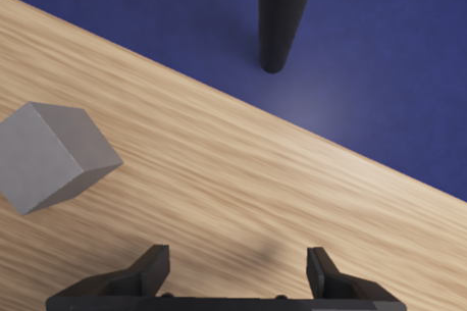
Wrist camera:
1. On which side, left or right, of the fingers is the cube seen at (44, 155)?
left
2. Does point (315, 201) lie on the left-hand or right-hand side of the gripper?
right
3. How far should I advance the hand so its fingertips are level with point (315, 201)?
roughly 3.2 centimeters
